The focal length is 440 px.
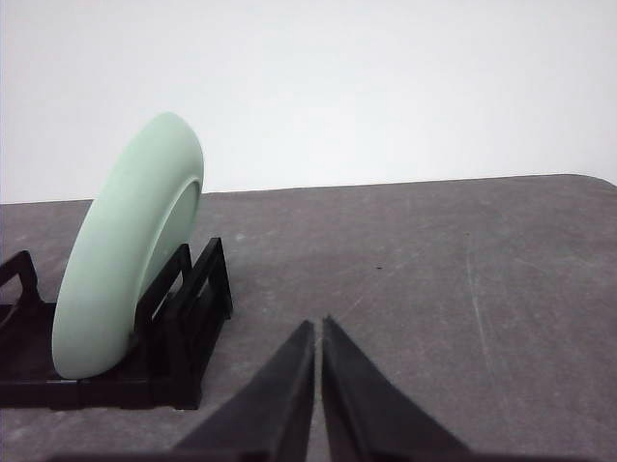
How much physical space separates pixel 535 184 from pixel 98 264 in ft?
2.152

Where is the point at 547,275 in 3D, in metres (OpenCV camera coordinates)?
(0.240, 0.045, 0.437)

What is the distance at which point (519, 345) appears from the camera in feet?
1.130

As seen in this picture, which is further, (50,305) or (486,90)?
(486,90)

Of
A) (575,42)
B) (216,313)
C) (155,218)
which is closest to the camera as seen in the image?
(155,218)

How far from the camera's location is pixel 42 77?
2.232ft

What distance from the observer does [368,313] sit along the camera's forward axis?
1.303ft

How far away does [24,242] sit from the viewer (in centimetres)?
60.5

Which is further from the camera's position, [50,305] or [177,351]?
[50,305]

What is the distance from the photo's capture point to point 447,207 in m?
0.618

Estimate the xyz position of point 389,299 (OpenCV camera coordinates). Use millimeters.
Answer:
(77, 65, 417)

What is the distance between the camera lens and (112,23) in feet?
2.126

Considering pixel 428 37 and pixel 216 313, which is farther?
pixel 428 37

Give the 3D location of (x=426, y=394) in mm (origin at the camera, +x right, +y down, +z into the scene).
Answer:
(82, 114, 305)

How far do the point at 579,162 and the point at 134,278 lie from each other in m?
0.731

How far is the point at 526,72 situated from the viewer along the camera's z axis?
26.16 inches

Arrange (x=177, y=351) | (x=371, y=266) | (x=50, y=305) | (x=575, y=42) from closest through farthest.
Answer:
(x=177, y=351) → (x=50, y=305) → (x=371, y=266) → (x=575, y=42)

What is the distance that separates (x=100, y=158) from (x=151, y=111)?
0.121 meters

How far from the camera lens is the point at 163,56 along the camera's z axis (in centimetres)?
66.5

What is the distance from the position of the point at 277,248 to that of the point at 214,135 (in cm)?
27.6

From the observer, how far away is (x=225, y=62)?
26.25 inches

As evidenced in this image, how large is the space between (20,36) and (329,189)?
517mm

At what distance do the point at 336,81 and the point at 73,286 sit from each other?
21.18 inches
